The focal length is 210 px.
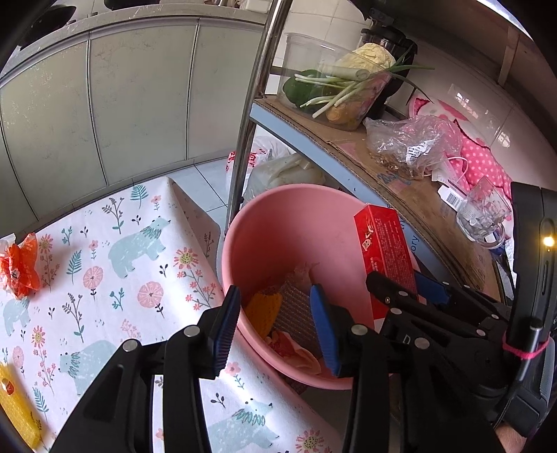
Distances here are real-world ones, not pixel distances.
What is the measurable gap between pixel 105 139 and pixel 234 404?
2.951 feet

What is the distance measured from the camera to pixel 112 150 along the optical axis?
0.611 metres

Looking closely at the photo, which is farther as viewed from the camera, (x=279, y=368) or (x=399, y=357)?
(x=279, y=368)

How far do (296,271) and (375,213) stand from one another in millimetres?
193

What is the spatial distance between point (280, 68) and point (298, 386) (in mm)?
625

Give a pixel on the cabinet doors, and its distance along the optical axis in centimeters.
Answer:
(139,101), 54.6 centimeters

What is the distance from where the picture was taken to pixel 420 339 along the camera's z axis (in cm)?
6.6

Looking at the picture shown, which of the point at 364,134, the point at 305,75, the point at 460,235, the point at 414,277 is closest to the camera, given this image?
the point at 414,277

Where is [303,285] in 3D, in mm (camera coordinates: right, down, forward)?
(45, 81, 352)

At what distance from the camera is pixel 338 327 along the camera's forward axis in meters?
0.082

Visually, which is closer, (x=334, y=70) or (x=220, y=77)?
(x=334, y=70)

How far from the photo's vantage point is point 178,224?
178 mm

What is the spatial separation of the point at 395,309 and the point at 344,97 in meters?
0.348

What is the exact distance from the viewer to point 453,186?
0.292m

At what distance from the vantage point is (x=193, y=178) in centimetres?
94.0

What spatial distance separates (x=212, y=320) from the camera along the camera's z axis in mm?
87

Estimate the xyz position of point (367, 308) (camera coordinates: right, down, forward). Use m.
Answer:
(0.137, 0.107, 0.291)

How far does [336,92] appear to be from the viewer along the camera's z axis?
0.992 feet
